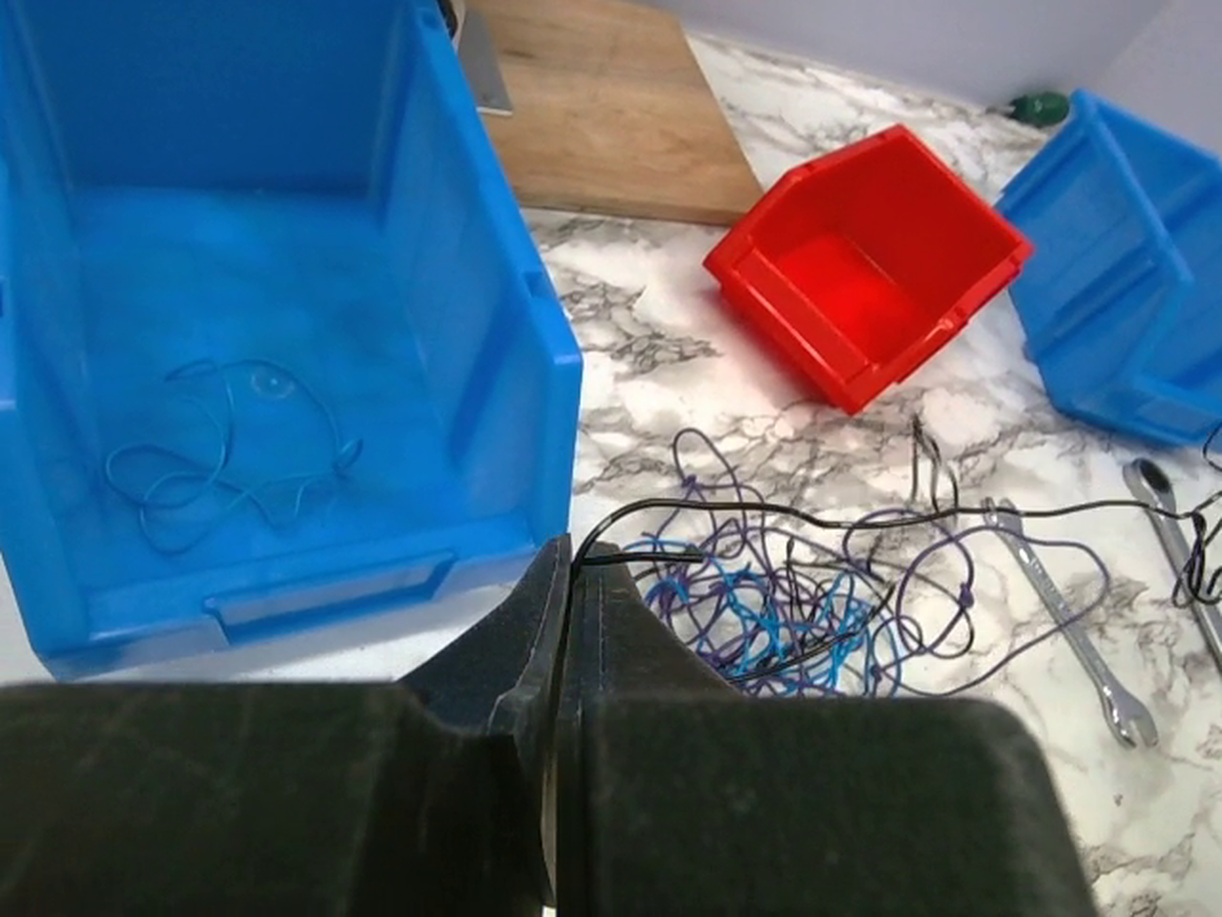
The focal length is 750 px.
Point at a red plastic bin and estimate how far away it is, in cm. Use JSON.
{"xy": [863, 262], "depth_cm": 51.8}
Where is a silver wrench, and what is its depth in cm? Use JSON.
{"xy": [1127, 715], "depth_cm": 39.2}
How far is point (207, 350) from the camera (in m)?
0.302
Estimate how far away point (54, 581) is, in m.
0.181
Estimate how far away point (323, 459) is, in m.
0.297
